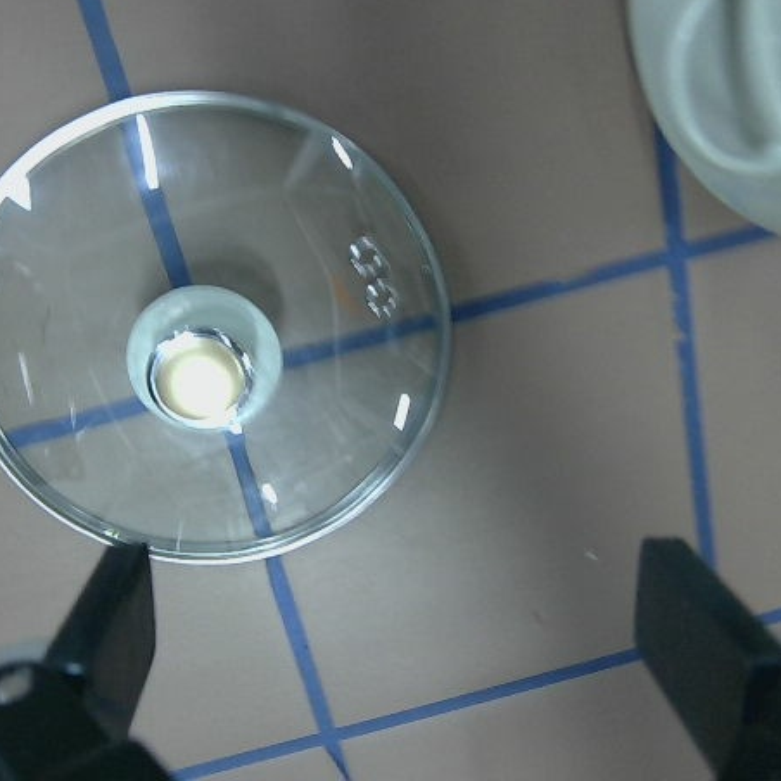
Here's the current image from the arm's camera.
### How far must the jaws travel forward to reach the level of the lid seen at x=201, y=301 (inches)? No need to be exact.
8

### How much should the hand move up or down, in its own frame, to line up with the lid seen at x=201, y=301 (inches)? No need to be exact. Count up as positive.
1

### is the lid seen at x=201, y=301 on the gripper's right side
No.

